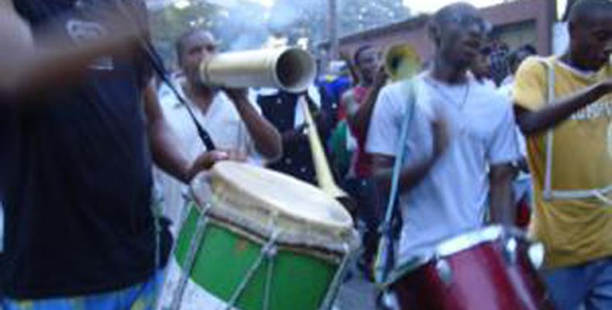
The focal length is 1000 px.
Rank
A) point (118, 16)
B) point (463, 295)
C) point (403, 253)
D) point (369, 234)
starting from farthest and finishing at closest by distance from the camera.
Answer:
point (369, 234) > point (403, 253) > point (463, 295) > point (118, 16)

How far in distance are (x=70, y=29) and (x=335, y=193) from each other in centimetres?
338

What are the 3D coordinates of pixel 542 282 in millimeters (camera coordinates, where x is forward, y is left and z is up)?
(3350, -794, -428)

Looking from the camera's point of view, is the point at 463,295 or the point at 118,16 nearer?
the point at 118,16

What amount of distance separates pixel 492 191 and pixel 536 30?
18.7 meters

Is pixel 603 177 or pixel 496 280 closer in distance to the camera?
pixel 496 280

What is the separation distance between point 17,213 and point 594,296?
2573mm

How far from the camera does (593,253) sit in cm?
404

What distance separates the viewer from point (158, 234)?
2.62m

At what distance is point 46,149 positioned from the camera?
227cm

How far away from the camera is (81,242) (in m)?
2.36

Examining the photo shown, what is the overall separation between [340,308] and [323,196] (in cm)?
371

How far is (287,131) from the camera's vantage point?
25.0ft

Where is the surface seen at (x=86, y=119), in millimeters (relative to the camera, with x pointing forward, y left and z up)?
(2303, 507, 81)

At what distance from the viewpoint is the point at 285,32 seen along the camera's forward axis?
8828 millimetres

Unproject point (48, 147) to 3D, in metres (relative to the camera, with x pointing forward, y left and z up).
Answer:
(2.27, 0.59, 0.02)

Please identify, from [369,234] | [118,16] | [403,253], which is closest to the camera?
[118,16]

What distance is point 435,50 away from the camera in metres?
4.16

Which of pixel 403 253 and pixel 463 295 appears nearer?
pixel 463 295

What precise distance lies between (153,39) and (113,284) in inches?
24.8

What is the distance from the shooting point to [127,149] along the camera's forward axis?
241cm

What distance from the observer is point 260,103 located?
25.3 ft

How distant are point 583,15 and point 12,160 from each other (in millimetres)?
2689
